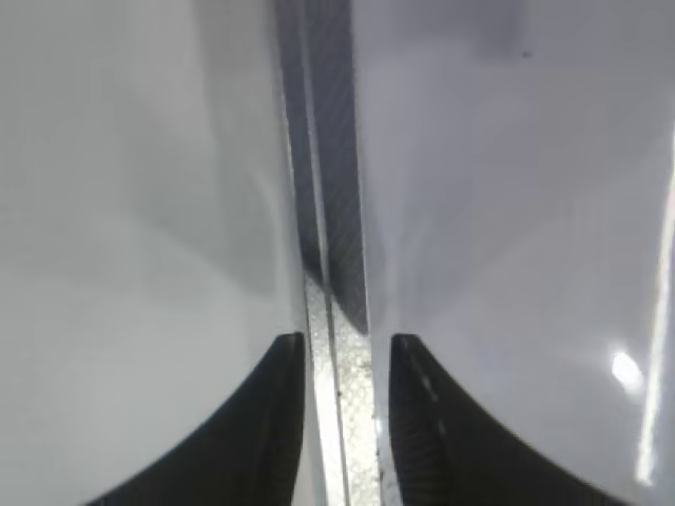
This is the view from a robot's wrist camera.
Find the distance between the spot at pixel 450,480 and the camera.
66 mm

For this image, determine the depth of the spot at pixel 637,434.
178 mm

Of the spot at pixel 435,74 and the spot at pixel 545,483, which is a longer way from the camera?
the spot at pixel 435,74

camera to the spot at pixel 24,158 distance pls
117 mm

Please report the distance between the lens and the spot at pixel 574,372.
159 mm

